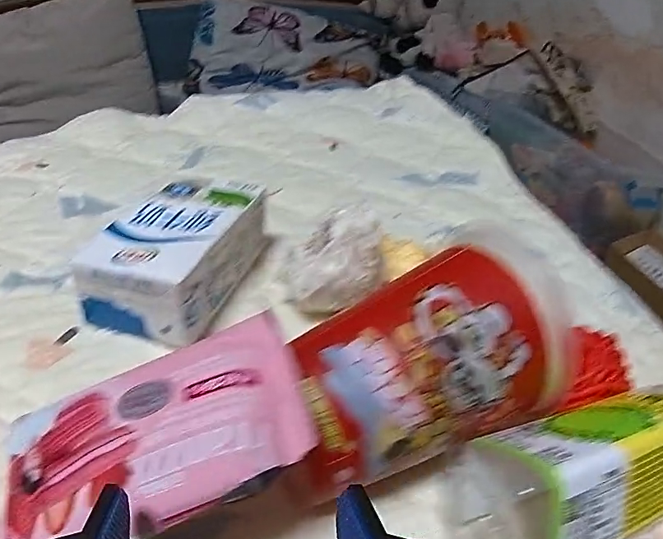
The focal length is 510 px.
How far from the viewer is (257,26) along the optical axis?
1440 mm

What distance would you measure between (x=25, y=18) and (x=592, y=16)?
155.8 cm

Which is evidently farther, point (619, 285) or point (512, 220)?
point (512, 220)

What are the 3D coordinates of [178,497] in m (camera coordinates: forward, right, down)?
(0.118, -0.039, 0.059)

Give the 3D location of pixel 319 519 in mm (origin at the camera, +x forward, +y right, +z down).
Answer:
(175, -2, 93)

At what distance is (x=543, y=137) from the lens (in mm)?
1023

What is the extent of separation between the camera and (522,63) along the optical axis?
126.6 centimetres

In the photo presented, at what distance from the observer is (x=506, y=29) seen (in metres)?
1.423

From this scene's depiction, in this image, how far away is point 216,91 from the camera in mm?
1440

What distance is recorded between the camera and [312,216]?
36.4 centimetres

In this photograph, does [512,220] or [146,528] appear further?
[512,220]

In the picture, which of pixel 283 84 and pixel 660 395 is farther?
pixel 283 84

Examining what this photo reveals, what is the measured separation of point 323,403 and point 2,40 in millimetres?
1540

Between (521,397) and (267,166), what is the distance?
12.22 inches

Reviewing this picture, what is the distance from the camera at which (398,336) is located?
169 millimetres

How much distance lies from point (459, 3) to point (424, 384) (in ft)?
5.602

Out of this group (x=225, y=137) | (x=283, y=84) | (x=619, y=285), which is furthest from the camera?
(x=283, y=84)

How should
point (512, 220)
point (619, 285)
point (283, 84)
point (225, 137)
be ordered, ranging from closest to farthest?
point (619, 285)
point (512, 220)
point (225, 137)
point (283, 84)

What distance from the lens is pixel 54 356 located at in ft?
0.729

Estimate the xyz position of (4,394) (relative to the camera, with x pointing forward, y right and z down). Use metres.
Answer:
(0.198, -0.154, 0.055)

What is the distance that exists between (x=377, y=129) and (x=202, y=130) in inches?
7.10

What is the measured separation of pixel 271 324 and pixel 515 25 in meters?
1.577

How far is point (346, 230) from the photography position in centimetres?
25.1
